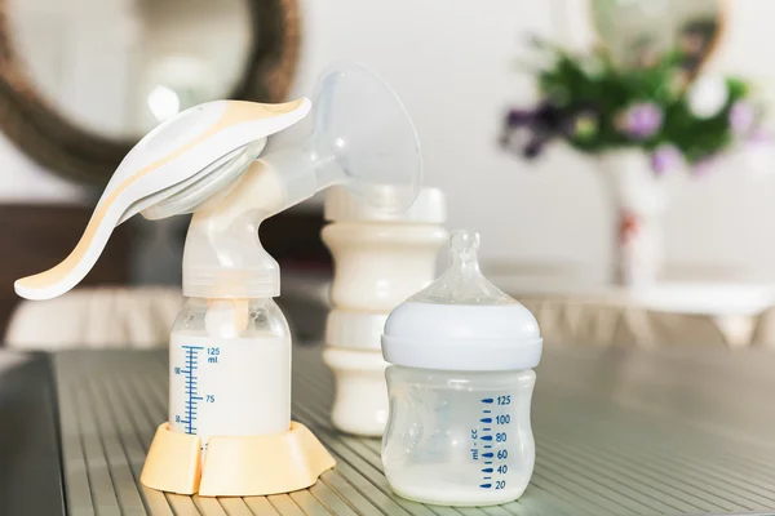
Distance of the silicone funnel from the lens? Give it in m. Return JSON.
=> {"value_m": 0.73}
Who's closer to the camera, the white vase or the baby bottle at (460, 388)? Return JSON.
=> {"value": "baby bottle"}
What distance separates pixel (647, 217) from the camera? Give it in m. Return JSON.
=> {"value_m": 2.12}
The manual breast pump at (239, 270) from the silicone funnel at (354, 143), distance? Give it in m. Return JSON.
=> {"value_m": 0.09}
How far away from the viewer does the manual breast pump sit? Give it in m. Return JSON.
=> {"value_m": 0.68}
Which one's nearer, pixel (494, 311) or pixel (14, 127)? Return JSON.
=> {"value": "pixel (494, 311)"}
